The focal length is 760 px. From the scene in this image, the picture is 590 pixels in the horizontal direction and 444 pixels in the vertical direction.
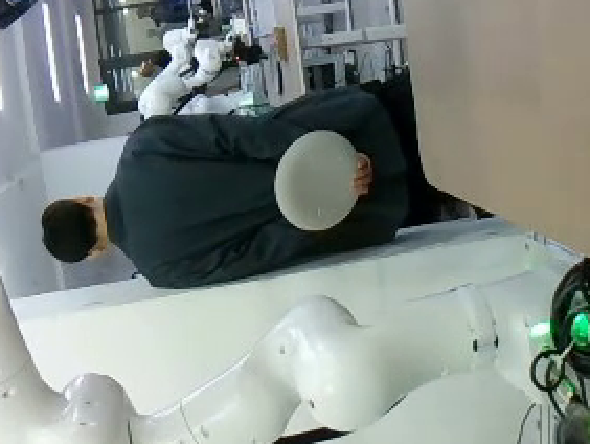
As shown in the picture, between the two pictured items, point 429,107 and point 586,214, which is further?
point 429,107

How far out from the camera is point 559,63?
66.1 centimetres

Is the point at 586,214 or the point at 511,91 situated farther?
the point at 511,91

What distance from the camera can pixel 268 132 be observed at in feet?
6.173

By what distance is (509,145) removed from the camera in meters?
0.804

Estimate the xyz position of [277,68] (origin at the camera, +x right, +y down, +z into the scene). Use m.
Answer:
(-0.076, -0.605, 2.946)

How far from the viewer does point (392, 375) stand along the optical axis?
2.886 ft

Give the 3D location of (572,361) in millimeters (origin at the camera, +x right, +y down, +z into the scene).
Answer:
(336, 170, 869)

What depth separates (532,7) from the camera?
2.262ft

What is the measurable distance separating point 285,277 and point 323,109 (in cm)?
42.8

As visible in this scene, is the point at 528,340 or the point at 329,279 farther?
the point at 329,279

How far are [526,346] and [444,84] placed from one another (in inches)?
13.92

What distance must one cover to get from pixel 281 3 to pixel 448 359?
220.4cm

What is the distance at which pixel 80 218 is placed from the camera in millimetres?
1815

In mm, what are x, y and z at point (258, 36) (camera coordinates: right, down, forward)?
(-159, -763, 3071)

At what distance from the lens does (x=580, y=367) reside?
2.827 ft

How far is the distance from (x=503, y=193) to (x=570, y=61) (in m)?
0.231

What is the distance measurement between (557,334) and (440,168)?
29.4cm

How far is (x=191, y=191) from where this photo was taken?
1.829 m

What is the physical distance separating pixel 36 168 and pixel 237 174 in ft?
11.903

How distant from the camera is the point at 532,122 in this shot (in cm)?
73.5

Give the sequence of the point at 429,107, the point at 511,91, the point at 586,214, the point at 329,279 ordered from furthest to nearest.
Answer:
the point at 329,279
the point at 429,107
the point at 511,91
the point at 586,214

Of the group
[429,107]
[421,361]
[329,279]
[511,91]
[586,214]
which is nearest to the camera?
[586,214]
